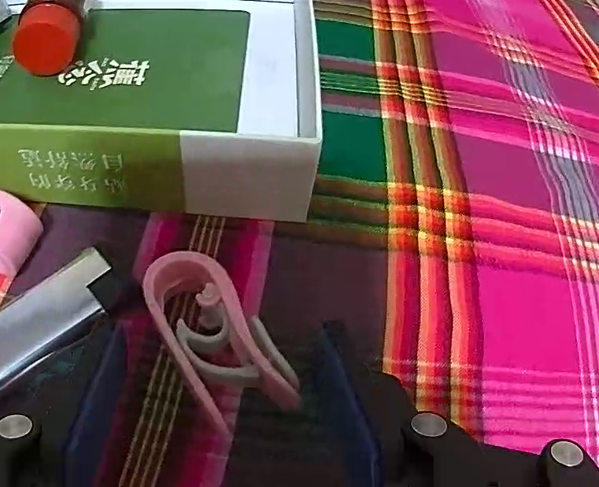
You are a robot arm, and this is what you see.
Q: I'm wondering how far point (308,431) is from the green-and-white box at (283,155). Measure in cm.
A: 7.1 cm
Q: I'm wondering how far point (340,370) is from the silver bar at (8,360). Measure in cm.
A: 8.2 cm
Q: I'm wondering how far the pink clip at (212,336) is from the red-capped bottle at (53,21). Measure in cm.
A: 14.3 cm
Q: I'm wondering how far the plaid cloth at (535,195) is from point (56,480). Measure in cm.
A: 17.9 cm
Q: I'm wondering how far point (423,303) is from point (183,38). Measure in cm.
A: 15.5 cm
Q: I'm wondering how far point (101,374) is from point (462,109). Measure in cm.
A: 17.6 cm
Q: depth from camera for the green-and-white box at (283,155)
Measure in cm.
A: 12.6 cm
